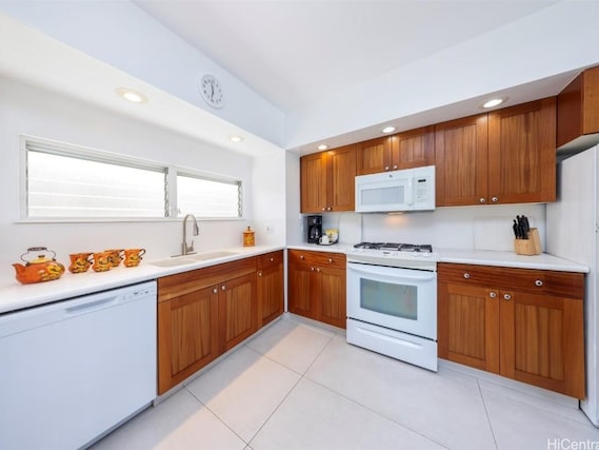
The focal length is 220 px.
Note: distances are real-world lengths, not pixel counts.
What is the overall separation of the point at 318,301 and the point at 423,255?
120 centimetres

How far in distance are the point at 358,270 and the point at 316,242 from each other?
92 cm

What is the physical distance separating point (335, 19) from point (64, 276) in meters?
2.47

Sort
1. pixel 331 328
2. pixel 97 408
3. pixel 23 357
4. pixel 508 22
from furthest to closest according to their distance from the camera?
pixel 331 328 → pixel 508 22 → pixel 97 408 → pixel 23 357

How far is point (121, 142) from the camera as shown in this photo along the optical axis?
1.78 m

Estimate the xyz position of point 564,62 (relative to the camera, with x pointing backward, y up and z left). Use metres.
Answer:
(-1.38, 1.02, -1.66)

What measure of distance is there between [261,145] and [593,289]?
2.85 meters

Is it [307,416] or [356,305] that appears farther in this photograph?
[356,305]

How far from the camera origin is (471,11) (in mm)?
1433

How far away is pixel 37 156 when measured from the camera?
144 centimetres

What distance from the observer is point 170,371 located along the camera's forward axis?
1484 millimetres

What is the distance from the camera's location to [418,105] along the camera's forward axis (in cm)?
186

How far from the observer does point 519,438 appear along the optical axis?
1235mm

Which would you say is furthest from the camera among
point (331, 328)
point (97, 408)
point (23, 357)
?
point (331, 328)

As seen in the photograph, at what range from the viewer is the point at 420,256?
1847 millimetres

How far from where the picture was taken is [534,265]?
1455 millimetres

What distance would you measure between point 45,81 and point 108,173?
25.2 inches

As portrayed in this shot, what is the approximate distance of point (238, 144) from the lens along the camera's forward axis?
99.2 inches

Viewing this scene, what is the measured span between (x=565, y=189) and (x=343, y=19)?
6.57 feet

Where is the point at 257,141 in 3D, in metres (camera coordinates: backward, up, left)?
(-2.41, 0.93, 0.48)

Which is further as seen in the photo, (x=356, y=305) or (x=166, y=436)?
(x=356, y=305)

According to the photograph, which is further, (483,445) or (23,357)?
(483,445)

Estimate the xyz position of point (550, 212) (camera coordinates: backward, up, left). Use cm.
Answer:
(-182, 10, -206)
